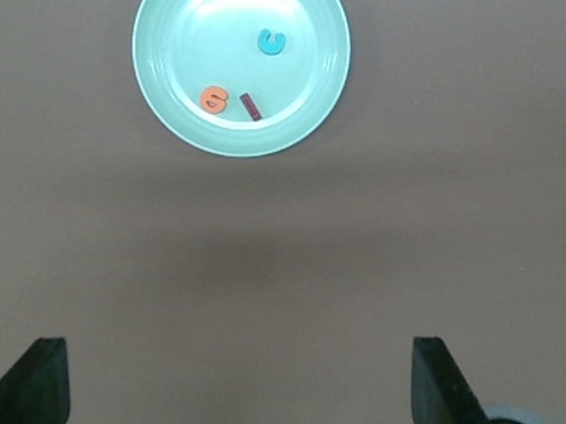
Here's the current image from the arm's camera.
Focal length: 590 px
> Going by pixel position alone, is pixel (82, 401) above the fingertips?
No.
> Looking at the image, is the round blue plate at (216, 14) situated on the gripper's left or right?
Going by the photo, left.
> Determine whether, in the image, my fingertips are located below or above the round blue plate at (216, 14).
The fingertips appear below the round blue plate at (216, 14) in the image.
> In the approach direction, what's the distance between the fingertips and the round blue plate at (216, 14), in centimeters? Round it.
The round blue plate at (216, 14): 39 cm.
